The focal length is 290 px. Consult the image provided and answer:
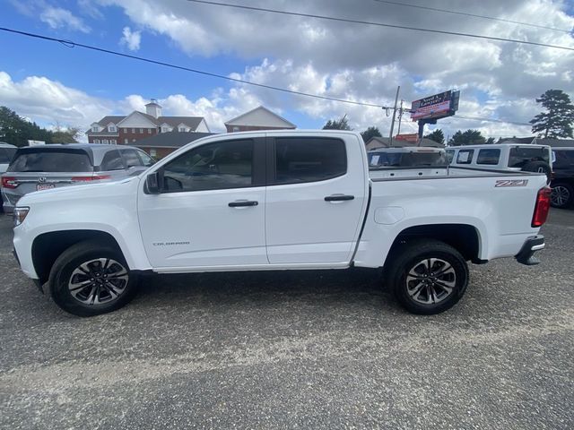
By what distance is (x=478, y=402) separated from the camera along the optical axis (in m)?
2.09

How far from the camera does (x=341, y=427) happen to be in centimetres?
190

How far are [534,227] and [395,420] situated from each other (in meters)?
2.52

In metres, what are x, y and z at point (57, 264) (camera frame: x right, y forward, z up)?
(-2.31, 2.92, -0.50)

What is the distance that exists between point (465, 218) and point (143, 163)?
7.23m

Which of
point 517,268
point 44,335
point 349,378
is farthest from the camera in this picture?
point 517,268

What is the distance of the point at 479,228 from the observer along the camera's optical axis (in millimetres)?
2977

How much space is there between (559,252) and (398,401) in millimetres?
5262

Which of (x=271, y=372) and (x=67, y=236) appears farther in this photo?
(x=67, y=236)

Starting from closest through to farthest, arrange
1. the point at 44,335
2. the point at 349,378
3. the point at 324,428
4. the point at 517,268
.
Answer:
the point at 324,428 < the point at 349,378 < the point at 44,335 < the point at 517,268

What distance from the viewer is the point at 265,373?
2.37 metres

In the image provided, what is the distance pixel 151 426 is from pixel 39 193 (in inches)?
103

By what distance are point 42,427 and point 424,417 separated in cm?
254

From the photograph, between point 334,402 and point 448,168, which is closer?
point 334,402

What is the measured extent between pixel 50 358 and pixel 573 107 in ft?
287

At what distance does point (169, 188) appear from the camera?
292cm

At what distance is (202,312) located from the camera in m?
3.22

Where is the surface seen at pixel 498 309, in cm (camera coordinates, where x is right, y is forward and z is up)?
(243, 334, -109)

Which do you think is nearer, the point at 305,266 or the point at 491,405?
the point at 491,405

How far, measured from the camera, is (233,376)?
7.64 ft

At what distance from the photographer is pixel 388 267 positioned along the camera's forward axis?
3.16m

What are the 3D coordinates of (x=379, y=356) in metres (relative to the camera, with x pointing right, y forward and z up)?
(0.82, 2.55, -1.25)

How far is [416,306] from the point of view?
3.13 metres
